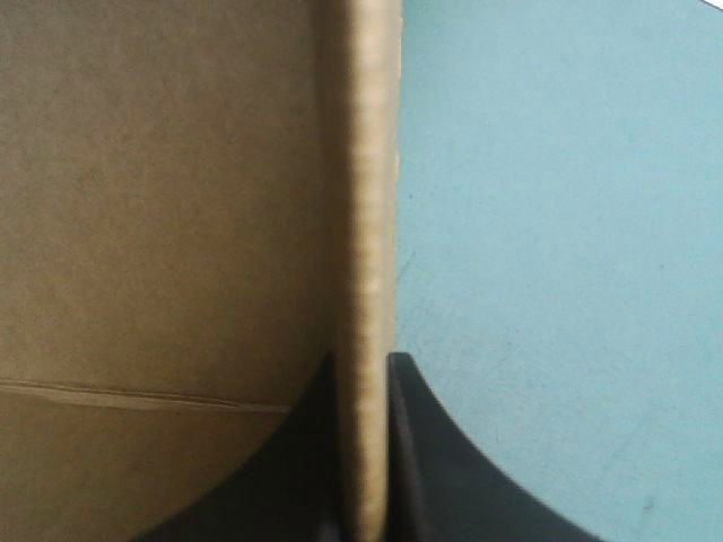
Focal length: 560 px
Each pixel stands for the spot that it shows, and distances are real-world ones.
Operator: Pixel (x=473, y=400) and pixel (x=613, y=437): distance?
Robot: around 3 inches
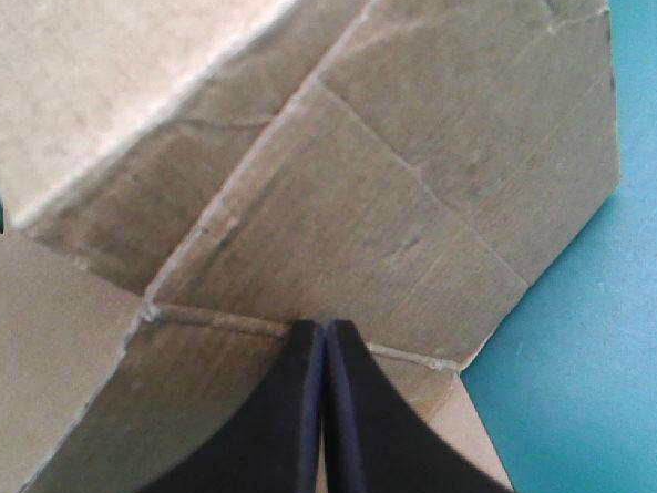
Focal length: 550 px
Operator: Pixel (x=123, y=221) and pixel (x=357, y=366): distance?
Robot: around 2 inches
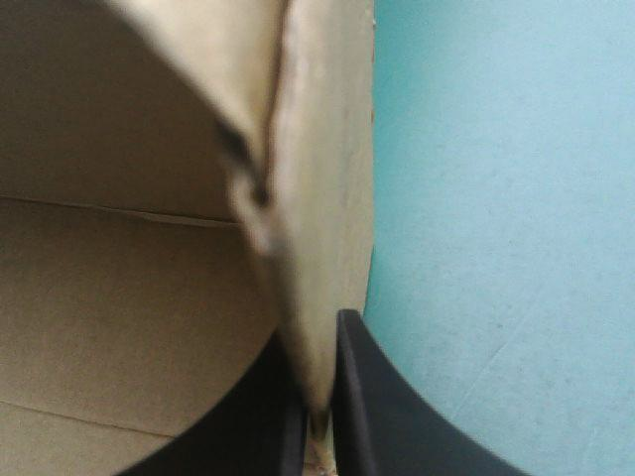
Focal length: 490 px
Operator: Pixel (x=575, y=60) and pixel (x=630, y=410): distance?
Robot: around 7 inches
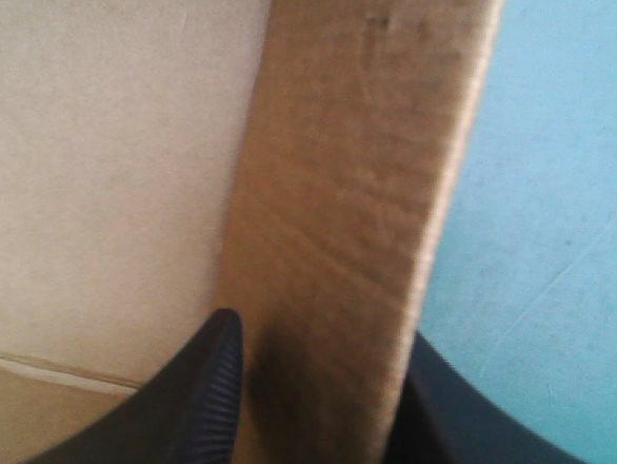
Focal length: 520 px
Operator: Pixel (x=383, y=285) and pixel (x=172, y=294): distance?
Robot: around 4 inches
